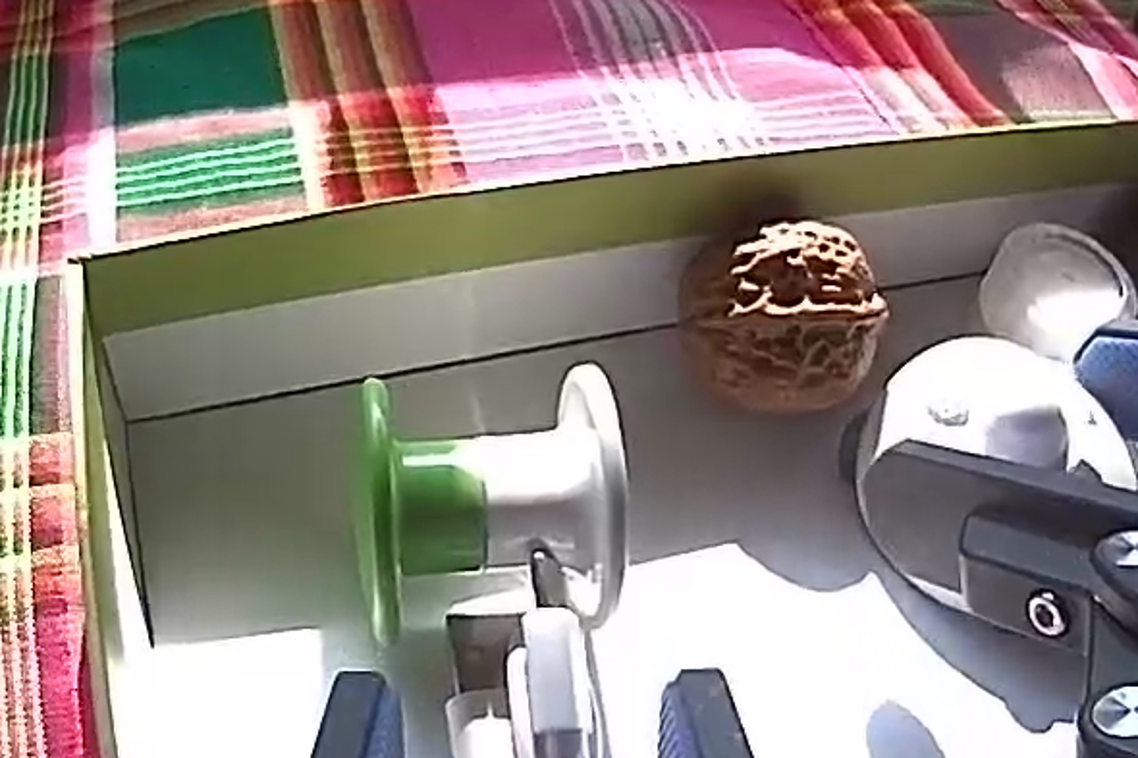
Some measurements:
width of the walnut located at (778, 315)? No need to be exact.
Approx. 0.03 metres
